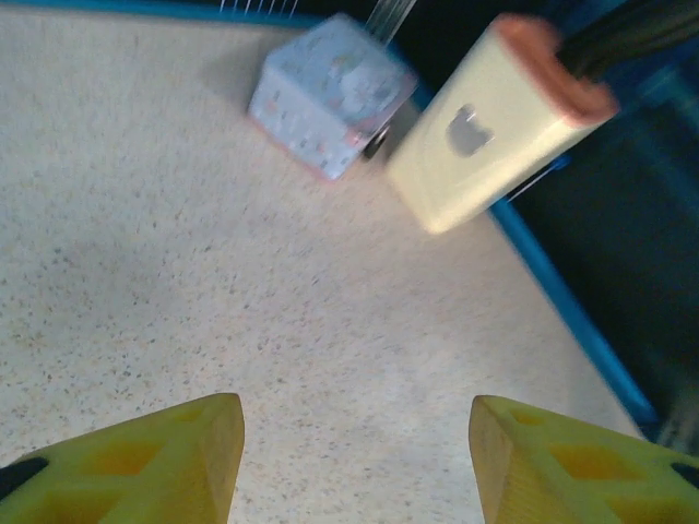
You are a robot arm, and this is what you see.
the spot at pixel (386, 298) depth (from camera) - 43.4cm
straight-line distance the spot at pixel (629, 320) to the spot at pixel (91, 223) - 63.3cm
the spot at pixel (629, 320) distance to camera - 56.5cm
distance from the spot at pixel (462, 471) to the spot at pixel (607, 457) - 35.6cm
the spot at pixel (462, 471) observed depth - 38.1cm
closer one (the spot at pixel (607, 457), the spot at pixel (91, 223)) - the spot at pixel (607, 457)
